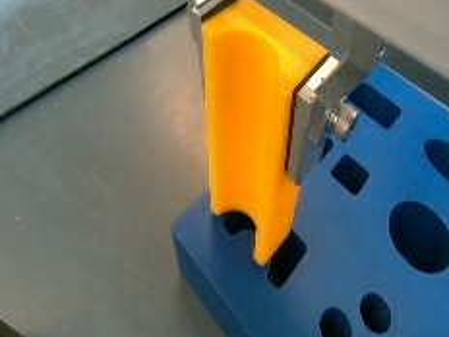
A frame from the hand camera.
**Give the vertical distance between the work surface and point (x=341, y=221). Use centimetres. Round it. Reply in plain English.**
Its height is 5 centimetres.

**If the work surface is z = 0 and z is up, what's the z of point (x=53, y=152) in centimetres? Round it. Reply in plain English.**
It's 0 centimetres up.

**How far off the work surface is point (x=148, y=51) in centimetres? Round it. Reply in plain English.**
Its height is 0 centimetres.

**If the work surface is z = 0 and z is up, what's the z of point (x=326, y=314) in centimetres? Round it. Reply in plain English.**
Its height is 4 centimetres.

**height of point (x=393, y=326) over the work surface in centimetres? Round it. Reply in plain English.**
It's 5 centimetres up.

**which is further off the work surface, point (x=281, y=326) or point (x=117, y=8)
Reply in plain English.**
It's point (x=281, y=326).

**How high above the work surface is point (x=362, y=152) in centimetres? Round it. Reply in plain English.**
Its height is 5 centimetres.

